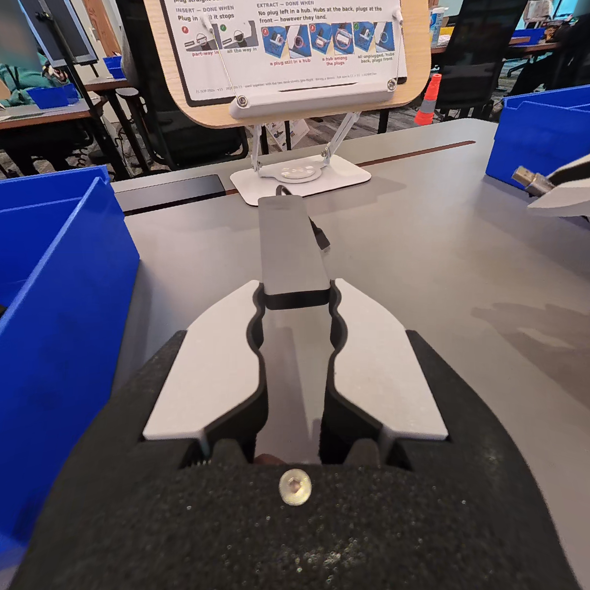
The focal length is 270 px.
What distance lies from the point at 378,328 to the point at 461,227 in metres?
0.316

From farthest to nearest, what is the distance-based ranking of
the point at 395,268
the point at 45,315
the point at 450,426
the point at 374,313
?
the point at 395,268 > the point at 45,315 > the point at 374,313 > the point at 450,426

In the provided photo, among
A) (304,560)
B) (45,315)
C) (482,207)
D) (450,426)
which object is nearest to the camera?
(304,560)

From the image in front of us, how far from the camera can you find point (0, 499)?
0.319ft

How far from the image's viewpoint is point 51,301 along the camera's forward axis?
147 mm

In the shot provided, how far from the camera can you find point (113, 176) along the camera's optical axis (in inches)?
106.07

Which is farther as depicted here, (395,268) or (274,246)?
(395,268)

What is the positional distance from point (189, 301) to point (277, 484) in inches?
9.70

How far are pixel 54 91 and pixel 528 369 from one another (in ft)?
9.084

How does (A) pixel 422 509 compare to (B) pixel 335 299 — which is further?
(B) pixel 335 299

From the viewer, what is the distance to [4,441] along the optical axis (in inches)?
4.07

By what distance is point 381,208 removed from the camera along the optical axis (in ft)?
1.264

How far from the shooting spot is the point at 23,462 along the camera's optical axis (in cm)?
10.9

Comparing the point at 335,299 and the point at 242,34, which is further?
the point at 242,34

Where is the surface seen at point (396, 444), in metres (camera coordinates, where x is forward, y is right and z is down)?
(0.060, 0.024, 0.035)

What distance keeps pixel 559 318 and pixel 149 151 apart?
187.4 cm

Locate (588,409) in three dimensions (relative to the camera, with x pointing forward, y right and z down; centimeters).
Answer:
(16.6, 19.0, 7.4)

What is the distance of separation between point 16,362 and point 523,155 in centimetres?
56.0

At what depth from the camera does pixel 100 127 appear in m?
1.608

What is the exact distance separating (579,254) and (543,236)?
39 mm

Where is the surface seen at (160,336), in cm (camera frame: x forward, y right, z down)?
(23.8, -12.0, 3.8)

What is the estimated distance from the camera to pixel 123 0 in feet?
3.371

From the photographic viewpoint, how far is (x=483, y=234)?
12.55 inches
